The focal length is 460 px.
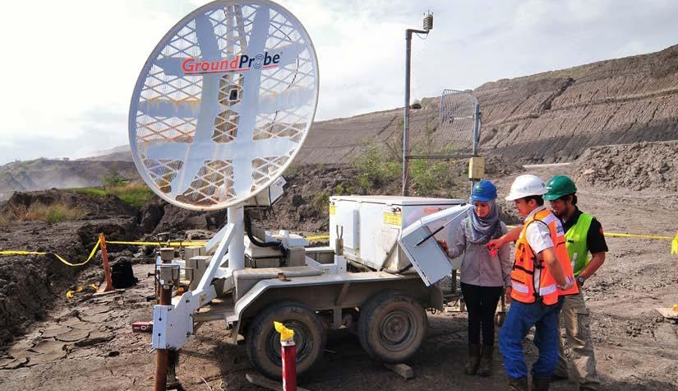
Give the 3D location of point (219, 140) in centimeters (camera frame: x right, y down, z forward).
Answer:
(-155, -72, 587)

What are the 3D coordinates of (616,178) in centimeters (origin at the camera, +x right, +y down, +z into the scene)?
(1259, -80, 2125)

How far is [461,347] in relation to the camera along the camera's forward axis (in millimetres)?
5931

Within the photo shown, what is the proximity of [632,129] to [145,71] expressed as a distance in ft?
110

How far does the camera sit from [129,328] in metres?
6.90

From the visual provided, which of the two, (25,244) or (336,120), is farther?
(336,120)

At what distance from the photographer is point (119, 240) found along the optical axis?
14.7 meters

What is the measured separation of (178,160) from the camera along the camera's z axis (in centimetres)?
575

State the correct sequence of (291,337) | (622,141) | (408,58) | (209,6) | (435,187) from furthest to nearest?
(622,141) → (435,187) → (408,58) → (209,6) → (291,337)

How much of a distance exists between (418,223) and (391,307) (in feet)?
3.33

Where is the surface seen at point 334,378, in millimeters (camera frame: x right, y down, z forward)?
(-59, 2004, 5085)

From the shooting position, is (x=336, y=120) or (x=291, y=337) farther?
(x=336, y=120)

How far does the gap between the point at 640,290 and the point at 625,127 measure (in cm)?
2823

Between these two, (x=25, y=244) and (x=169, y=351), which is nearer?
(x=169, y=351)

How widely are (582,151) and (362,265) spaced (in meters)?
30.5

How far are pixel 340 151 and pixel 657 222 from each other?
37.2m

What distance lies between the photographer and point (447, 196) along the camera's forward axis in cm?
1848

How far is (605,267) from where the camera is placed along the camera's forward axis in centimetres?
961

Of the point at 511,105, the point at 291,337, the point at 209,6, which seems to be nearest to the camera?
the point at 291,337

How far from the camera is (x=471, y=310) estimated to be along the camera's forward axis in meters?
5.10

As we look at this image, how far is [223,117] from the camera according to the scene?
5.90 m

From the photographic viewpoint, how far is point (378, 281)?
5.21 m

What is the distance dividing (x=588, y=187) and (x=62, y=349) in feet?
72.4
